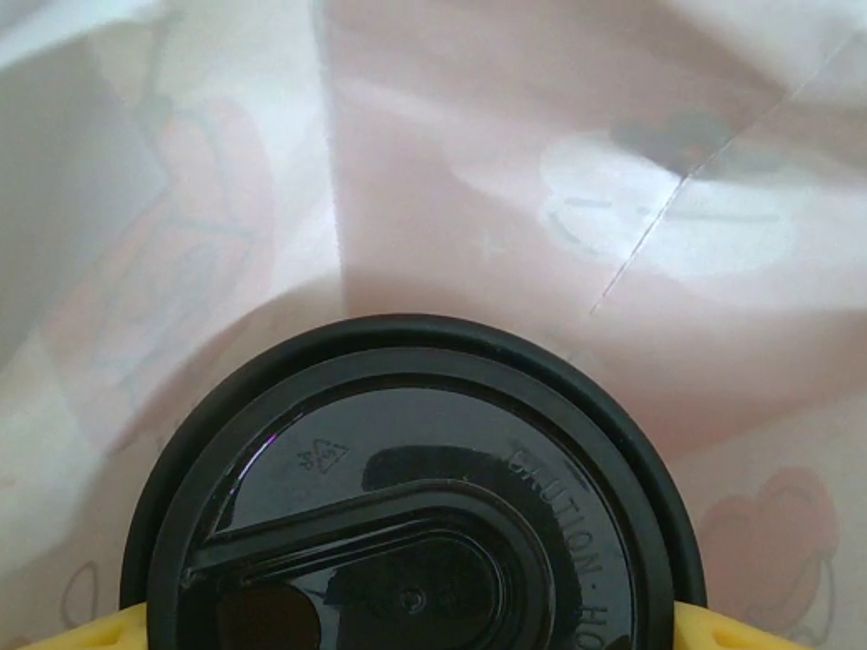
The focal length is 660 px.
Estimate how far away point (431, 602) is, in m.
0.086
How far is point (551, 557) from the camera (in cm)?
8.7
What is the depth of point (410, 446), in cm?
9.1
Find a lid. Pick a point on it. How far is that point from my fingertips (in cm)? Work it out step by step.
Where the fingertips would meet: pixel (416, 642), depth ≈ 9.4 cm
Lid: pixel (410, 557), depth ≈ 8.7 cm
Ahead = object depth - fingertip depth = 8.7 - 9.4 = -0.7 cm
Right of the fingertips ≈ -0.1 cm
Down from the fingertips ≈ -1.4 cm
Total distance = √(ahead² + right² + down²) = √((-0.7)² + (-0.1)² + (-1.4)²) = 1.6 cm
